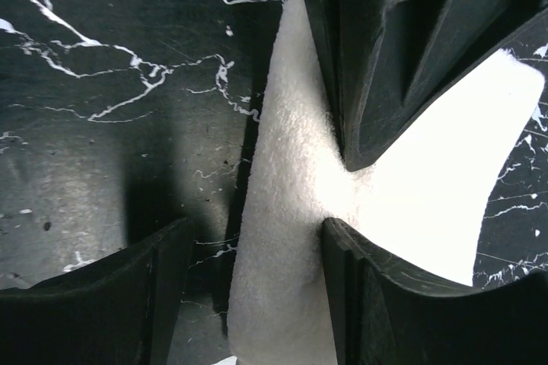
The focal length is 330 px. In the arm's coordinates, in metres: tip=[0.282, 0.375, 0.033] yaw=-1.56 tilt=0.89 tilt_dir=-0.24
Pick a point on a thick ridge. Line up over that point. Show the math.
Thick ridge: pixel (286, 190)
Going straight down, the gripper lands at: (256, 223)
Offset right in the image ≈ 0.009 m
Offset up in the image ≈ 0.016 m
Image right, in the arm's axes = (cos(yaw), sin(yaw)) = (cos(-1.56), sin(-1.56)) = (0.011, -1.000)
Image up, in the arm's axes = (-sin(yaw), cos(yaw)) = (1.000, 0.011)
Move = offset right × image right + offset up × image up = 0.009 × (0.011, -1.000) + 0.016 × (1.000, 0.011) = (0.016, -0.009) m
New position = tip + move = (0.282, 0.375) + (0.016, -0.009) = (0.298, 0.366) m
Distance to move = √(0.016² + (-0.009)²) = 0.018 m
Lined up already (within 0.02 m)? 0.018 < 0.02, so yes
